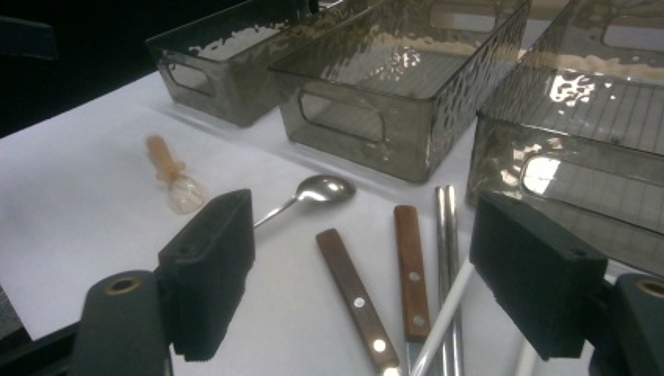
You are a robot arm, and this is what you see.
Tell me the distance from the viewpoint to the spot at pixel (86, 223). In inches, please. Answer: Around 11.4 inches.
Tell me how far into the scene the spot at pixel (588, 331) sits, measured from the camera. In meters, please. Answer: Around 0.066 meters.
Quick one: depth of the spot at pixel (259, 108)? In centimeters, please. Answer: Around 37.8 centimeters.
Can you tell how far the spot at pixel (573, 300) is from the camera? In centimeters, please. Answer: Around 6.6 centimeters.
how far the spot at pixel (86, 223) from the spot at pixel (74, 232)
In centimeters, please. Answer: Around 1.1 centimeters.
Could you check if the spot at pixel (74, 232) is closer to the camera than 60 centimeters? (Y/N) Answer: Y.
